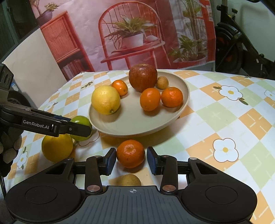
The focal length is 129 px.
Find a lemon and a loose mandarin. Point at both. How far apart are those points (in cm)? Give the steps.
Lemon: at (105, 100), depth ~ 22.0 cm
Loose mandarin: at (130, 153), depth ~ 13.2 cm
Gap across the image ~ 8.3 cm
Depth gap = 22.0 - 13.2 = 8.8 cm
Total distance = sqrt(gap across the image**2 + depth gap**2) = sqrt(8.3**2 + 8.8**2) = 12.1 cm
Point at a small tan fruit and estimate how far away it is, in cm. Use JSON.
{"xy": [162, 82], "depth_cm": 24.9}
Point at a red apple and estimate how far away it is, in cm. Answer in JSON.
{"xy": [143, 77], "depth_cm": 23.8}
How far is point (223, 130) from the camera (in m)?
0.154
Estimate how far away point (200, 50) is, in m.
0.818
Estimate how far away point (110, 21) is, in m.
0.602
